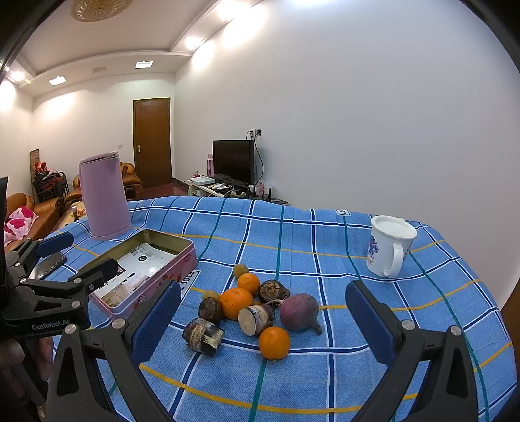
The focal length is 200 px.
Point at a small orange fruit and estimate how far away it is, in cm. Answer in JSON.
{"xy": [248, 280], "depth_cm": 28.7}
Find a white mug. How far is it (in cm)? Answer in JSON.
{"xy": [392, 236], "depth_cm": 28.8}
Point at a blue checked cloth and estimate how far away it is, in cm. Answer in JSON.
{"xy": [329, 374], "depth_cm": 16.5}
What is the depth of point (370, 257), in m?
0.35
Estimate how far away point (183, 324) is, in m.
0.23
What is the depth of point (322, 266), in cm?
36.5
